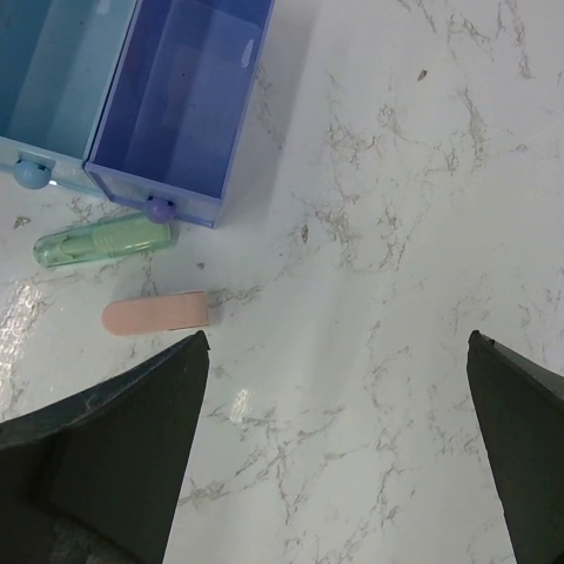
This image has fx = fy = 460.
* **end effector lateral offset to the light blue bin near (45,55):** 7.8 inches to the left
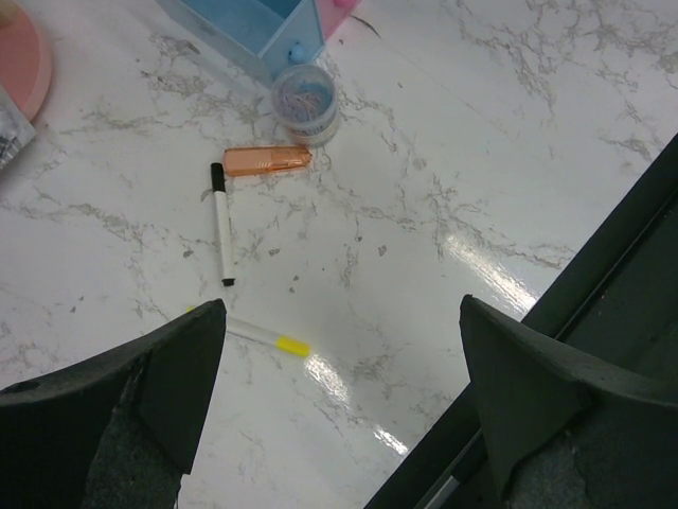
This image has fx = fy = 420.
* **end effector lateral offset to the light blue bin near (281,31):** 2.1 inches to the left
